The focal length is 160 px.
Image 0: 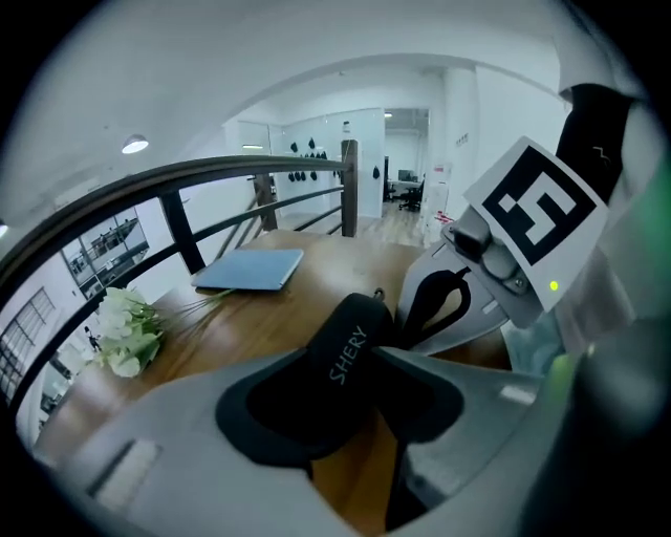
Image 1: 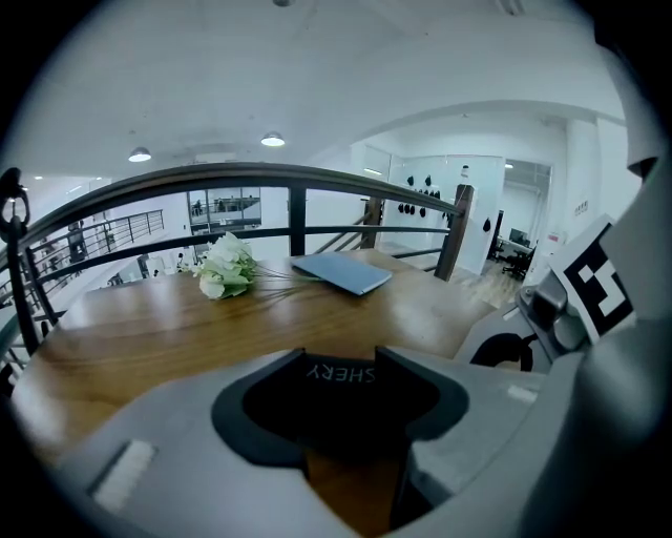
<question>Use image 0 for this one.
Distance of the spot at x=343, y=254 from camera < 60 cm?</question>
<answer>Yes.</answer>
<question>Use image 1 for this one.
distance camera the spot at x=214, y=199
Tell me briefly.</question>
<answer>Maybe 425 cm.</answer>
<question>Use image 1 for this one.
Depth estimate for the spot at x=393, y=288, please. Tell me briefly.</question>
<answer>Approximately 33 cm.</answer>
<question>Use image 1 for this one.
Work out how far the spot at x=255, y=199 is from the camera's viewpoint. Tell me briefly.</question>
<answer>It's roughly 457 cm from the lens.</answer>
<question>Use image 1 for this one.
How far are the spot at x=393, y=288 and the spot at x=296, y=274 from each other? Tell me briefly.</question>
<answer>Roughly 22 cm in a straight line.</answer>
